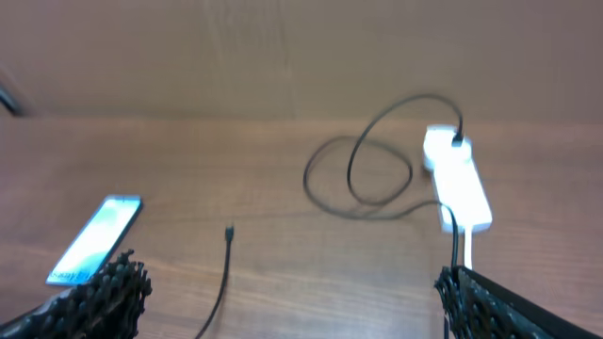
Which is closer to where the photo was taken from, the point at (364, 232) or the point at (98, 158)?
Comparing the point at (364, 232) and the point at (98, 158), the smaller distance from the camera belongs to the point at (364, 232).
Can you tell me whether the point at (342, 249) or the point at (295, 121) is closer to the camera?
The nearer to the camera, of the point at (342, 249) and the point at (295, 121), is the point at (342, 249).
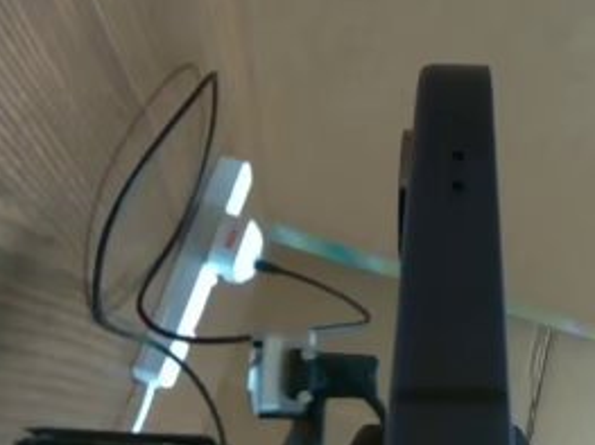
Which is closer to where the photo was taken from, the point at (510, 10) or the point at (102, 3)?
Comparing the point at (510, 10) and the point at (102, 3), the smaller distance from the camera belongs to the point at (102, 3).
Can you tell me whether the point at (378, 62) or the point at (73, 197) is closer to the camera?
The nearer to the camera, of the point at (378, 62) and the point at (73, 197), is the point at (73, 197).
